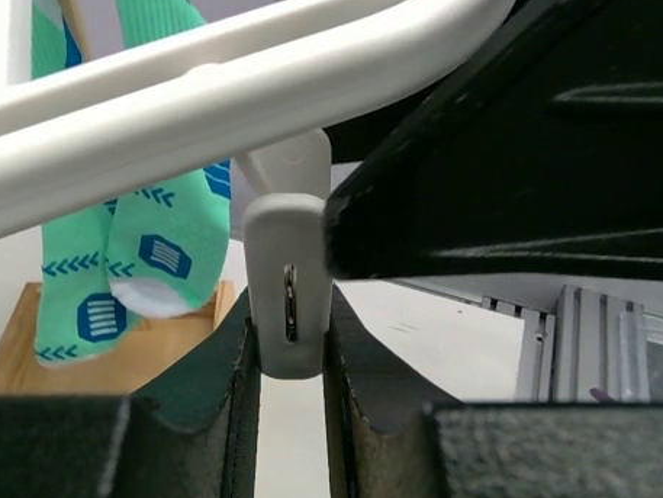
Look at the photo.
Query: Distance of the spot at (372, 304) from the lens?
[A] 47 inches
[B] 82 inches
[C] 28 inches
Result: C
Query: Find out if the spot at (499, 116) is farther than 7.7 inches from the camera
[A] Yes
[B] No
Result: B
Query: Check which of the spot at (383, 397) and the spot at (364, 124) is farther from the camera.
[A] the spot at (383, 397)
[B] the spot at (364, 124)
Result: B
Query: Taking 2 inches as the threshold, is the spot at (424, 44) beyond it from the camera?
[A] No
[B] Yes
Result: B
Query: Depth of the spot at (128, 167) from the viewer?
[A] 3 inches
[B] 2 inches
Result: A
